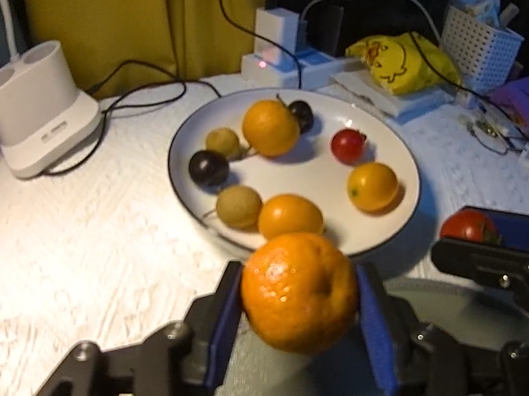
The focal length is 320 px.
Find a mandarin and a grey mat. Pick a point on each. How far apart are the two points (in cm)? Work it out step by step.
Mandarin: pixel (299, 292), depth ≈ 9.4 cm
Grey mat: pixel (456, 303), depth ≈ 17.7 cm
Offset across the image ≈ 10.9 cm
Depth offset = 17.7 - 9.4 = 8.3 cm
Distance = sqrt(offset across the image^2 + depth offset^2) = sqrt(10.9^2 + 8.3^2) = 13.7 cm
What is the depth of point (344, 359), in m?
0.147
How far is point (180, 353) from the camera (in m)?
0.070
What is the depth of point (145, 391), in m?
0.054
